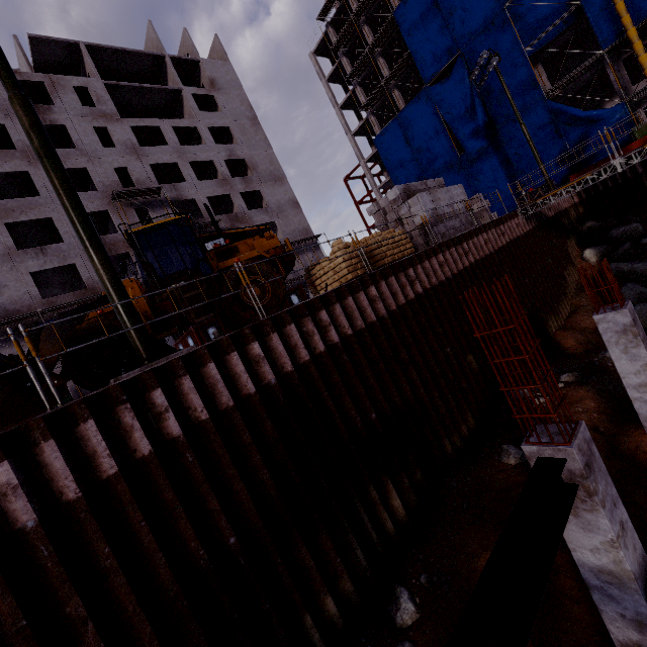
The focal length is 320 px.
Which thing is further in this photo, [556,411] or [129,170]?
[129,170]

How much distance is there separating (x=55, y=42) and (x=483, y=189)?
140 ft

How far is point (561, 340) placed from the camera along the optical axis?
15023 millimetres

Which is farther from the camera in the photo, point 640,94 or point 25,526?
point 640,94

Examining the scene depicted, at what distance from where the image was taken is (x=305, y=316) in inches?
299

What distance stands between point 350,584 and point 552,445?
5077 millimetres

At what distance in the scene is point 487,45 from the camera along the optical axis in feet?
94.1

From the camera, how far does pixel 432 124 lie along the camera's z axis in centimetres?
3425

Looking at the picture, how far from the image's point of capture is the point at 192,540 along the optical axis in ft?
17.1

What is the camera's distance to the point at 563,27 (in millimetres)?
25453

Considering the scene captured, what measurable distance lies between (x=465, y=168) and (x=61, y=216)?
37.2m

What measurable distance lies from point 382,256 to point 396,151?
32.9m

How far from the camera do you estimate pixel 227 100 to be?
38312 mm

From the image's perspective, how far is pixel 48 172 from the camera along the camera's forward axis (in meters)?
6.05

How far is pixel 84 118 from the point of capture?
2869cm

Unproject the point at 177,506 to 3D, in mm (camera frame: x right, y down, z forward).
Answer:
(-2358, 2962, 5223)

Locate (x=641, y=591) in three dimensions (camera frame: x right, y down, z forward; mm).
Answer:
(3868, 3265, 3936)

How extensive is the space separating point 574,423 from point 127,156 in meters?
37.5

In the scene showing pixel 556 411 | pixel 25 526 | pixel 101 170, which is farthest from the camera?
pixel 101 170

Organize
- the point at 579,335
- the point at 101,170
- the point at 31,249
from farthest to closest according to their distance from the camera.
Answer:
1. the point at 101,170
2. the point at 31,249
3. the point at 579,335

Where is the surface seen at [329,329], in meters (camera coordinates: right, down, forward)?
(0.14, 0.14, 7.92)

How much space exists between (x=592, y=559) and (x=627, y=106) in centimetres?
3558

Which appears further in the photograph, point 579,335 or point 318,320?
point 579,335
